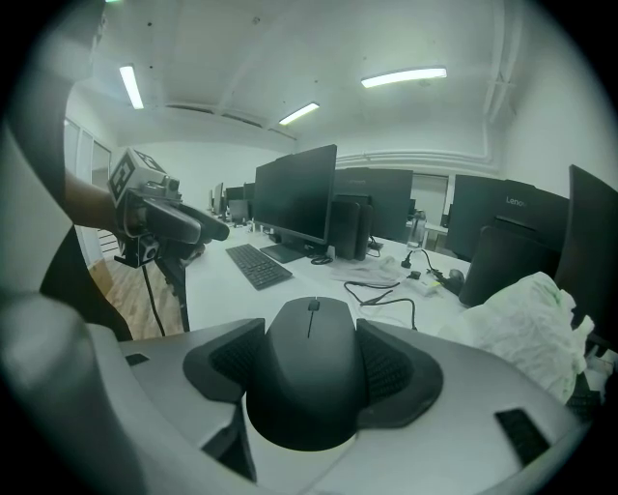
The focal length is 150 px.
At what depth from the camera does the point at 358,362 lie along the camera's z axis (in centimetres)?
6.6

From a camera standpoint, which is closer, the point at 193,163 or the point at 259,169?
the point at 259,169

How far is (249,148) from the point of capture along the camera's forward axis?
3669mm

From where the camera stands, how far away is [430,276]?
0.487 meters

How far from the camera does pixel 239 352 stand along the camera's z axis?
6.3 cm

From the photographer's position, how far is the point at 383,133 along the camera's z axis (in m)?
2.552

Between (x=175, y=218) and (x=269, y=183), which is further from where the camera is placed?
(x=269, y=183)

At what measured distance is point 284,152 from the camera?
14.803ft

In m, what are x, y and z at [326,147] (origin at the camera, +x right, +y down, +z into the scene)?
(0.058, -0.330, 0.418)

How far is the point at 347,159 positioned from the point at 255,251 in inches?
144.69

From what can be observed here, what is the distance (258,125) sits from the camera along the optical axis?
3.642 m

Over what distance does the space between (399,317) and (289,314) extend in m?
0.346

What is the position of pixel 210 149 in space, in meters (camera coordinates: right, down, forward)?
(-2.568, -2.595, 2.951)

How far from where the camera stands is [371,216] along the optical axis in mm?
544

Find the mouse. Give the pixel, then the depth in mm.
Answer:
(311,372), 59 mm

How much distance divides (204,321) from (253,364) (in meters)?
0.312

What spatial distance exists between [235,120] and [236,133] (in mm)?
464

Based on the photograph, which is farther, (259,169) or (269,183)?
(259,169)
